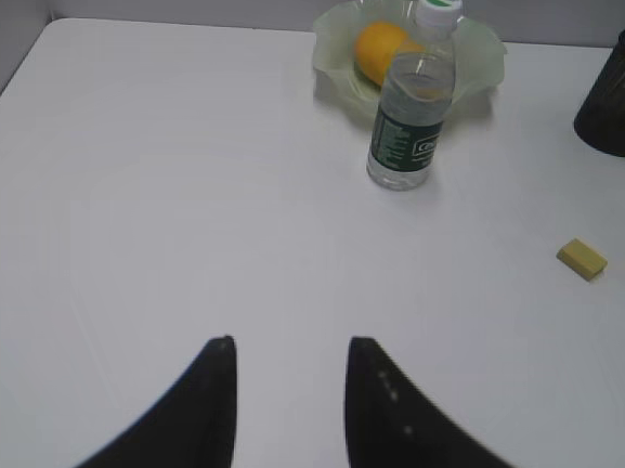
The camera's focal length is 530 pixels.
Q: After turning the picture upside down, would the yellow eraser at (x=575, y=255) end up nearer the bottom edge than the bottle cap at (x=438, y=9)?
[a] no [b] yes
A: [a]
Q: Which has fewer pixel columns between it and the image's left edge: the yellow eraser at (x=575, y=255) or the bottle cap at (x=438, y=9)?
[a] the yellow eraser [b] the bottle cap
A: [b]
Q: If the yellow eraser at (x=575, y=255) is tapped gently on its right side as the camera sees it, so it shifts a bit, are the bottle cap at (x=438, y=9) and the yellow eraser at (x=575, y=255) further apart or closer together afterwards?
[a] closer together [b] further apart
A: [a]
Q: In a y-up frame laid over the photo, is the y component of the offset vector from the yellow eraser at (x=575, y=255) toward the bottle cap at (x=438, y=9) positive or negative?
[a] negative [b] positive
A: [b]
